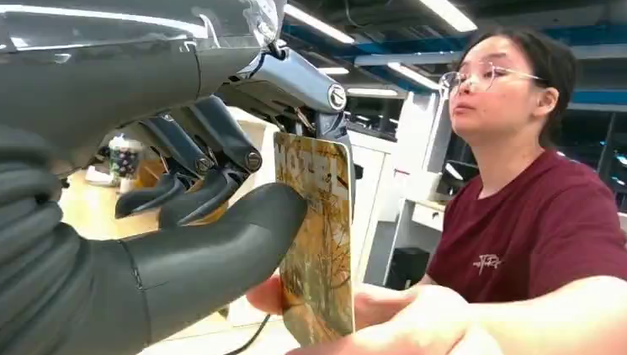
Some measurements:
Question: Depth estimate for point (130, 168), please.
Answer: approx. 1.107 m

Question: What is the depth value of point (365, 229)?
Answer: approx. 0.522 m

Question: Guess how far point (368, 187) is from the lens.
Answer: approx. 0.504 m

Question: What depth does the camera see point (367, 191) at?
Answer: approx. 0.506 m

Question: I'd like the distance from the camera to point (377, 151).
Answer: approx. 0.490 m

